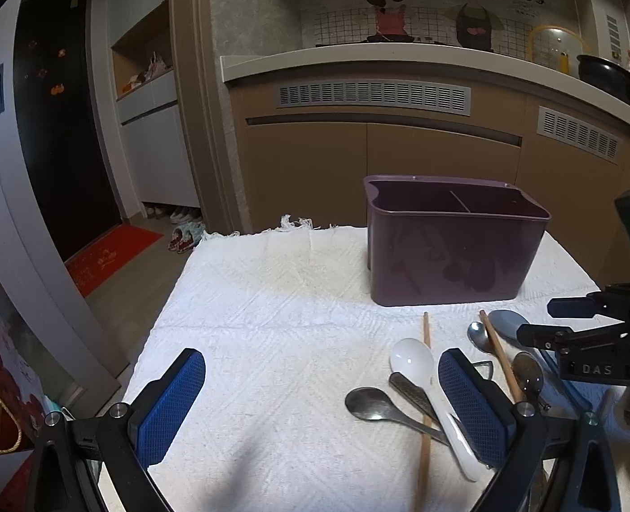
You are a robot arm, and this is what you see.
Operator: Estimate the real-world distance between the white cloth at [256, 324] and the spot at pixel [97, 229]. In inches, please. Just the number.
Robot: 87.5
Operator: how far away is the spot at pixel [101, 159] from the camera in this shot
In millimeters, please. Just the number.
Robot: 1560
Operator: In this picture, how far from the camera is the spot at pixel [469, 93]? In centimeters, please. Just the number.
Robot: 54.2
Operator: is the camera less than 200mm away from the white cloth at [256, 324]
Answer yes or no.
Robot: no
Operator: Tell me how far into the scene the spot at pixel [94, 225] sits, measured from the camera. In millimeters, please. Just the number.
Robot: 1659
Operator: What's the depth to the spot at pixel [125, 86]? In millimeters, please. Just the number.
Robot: 1383
